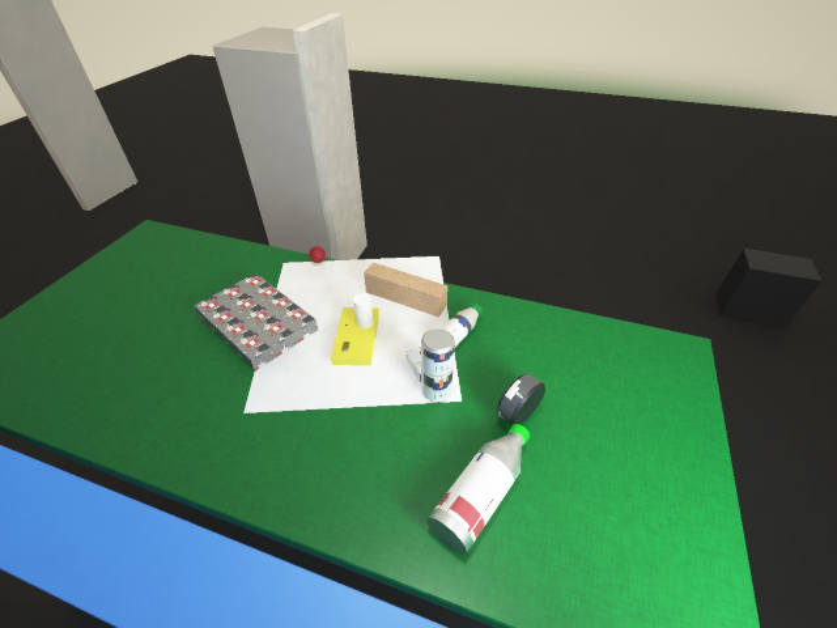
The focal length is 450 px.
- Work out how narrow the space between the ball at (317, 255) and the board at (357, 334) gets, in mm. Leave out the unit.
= 182
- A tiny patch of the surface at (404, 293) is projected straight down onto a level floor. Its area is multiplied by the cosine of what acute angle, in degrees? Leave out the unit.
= 89
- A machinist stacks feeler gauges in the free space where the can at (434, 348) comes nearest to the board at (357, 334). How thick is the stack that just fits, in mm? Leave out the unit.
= 106
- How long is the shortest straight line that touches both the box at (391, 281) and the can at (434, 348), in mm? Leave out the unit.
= 161
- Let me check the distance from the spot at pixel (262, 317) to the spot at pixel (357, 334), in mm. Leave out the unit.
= 196
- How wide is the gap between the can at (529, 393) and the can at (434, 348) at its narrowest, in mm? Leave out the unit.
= 87
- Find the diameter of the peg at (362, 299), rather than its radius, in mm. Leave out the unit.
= 33
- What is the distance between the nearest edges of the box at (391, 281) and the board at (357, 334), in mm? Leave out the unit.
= 48
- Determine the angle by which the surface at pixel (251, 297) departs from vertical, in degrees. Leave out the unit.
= 90
